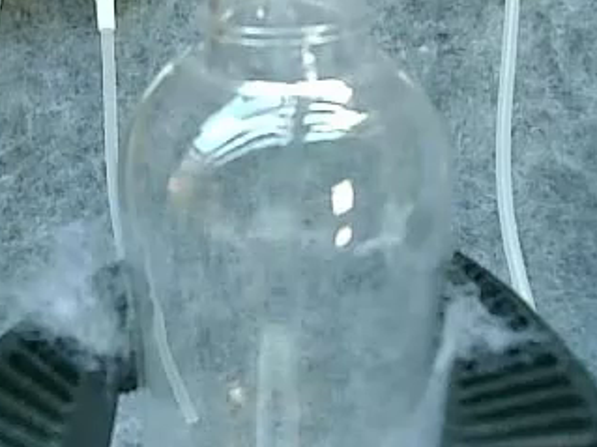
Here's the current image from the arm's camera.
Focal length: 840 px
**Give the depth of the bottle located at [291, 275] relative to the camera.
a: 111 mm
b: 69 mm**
a

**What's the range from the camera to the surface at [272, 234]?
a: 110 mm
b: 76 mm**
a

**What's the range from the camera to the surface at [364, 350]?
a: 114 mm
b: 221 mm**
a

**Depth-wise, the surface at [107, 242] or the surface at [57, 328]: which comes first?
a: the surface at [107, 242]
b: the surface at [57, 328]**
b

